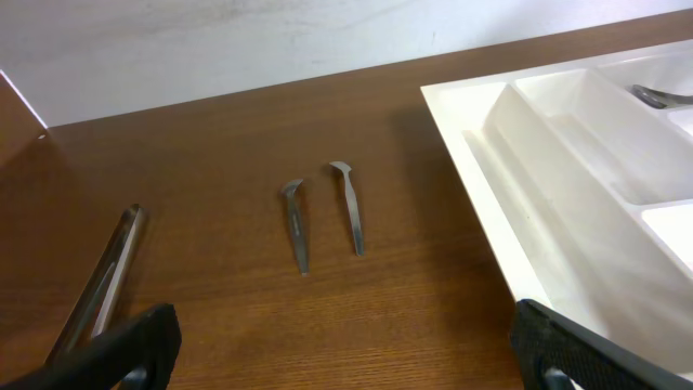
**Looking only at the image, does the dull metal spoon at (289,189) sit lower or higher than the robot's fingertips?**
higher

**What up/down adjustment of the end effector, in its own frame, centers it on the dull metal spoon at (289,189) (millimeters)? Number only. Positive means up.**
-86

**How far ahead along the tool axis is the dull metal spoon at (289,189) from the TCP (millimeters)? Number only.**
269

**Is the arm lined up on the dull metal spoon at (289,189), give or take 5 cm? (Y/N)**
N

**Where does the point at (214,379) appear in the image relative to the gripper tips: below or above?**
below

